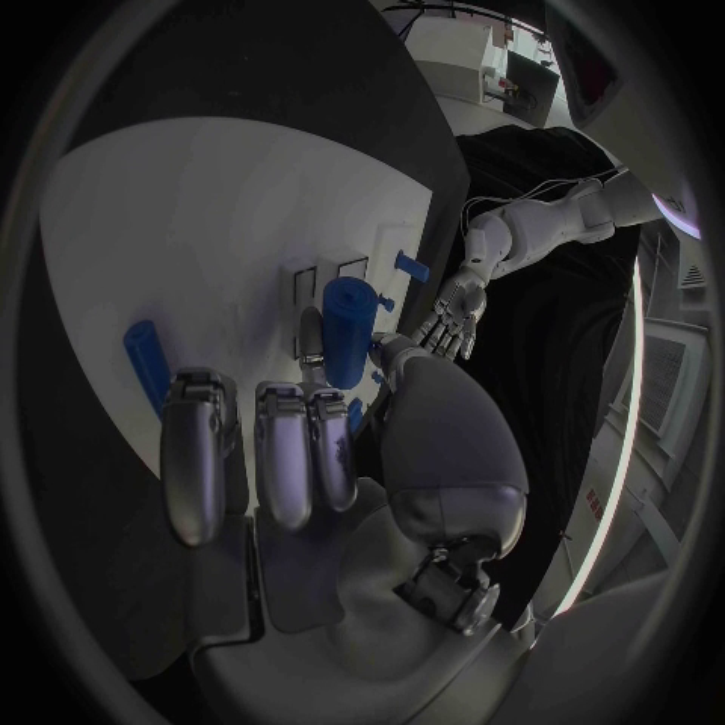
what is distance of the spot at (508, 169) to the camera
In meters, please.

0.854

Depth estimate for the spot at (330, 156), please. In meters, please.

0.102

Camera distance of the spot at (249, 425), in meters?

0.142

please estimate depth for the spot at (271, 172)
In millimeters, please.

79

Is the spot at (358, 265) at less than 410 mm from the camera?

yes

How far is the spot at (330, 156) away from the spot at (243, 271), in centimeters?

7.8

